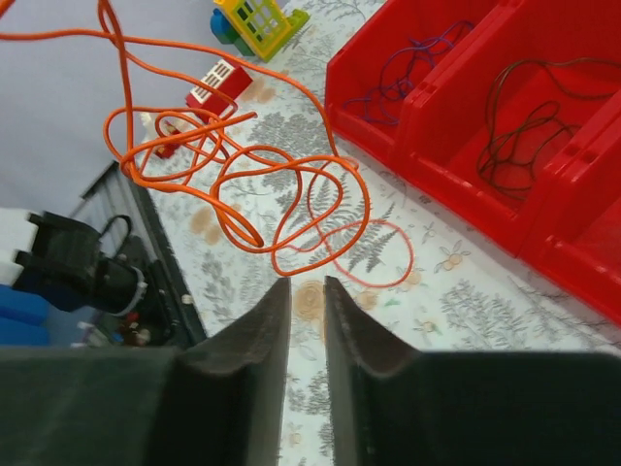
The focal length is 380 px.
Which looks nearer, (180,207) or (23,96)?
(180,207)

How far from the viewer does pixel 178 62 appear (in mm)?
660

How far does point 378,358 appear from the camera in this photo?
2.85 inches

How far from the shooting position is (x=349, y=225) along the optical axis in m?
0.37

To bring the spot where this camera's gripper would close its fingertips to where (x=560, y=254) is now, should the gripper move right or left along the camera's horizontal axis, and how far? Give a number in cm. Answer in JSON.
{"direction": "right", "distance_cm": 15.2}

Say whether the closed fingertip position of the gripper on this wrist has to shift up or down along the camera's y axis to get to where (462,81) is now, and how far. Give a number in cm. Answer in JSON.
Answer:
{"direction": "up", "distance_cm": 14.0}

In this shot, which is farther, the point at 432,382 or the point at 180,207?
the point at 180,207

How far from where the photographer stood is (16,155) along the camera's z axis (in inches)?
24.12

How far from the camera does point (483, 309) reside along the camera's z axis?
27.8 cm

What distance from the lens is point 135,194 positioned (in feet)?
2.06

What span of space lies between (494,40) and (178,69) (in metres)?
0.55

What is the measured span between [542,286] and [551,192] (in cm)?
7.8

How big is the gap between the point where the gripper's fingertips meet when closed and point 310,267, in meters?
0.22

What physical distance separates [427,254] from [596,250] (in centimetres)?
11.5

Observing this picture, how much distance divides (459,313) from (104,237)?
558 mm

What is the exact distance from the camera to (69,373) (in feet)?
0.11

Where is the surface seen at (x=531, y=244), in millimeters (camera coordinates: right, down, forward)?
(140, 4, 240)

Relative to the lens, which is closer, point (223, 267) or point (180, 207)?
point (223, 267)

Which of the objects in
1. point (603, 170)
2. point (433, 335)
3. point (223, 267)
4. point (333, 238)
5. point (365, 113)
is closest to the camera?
point (603, 170)

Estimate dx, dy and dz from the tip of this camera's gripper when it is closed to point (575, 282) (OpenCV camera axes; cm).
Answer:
(15.9, 0.8, 7.6)

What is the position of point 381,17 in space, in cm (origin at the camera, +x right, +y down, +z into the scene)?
(6.8, -21.0, 36.3)

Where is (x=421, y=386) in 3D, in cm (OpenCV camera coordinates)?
(0.9, 1.3, 3.2)

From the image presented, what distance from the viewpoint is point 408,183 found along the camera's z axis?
326 millimetres

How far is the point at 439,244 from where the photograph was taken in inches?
12.48

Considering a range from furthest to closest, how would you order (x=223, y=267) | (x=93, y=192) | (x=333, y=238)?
(x=93, y=192) > (x=223, y=267) > (x=333, y=238)

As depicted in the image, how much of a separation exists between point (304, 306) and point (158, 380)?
13.01 inches

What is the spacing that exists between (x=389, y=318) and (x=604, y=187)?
6.74 inches
